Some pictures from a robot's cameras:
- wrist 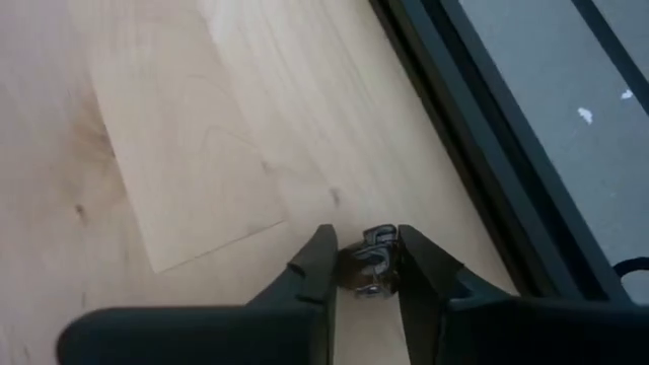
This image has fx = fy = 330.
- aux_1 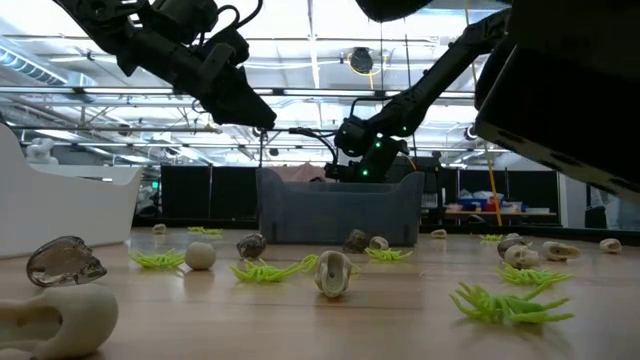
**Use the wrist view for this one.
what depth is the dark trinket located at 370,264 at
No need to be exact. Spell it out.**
Four inches

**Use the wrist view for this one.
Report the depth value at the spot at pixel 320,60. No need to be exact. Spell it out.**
Five inches

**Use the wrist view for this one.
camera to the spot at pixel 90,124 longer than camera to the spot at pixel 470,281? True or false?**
True

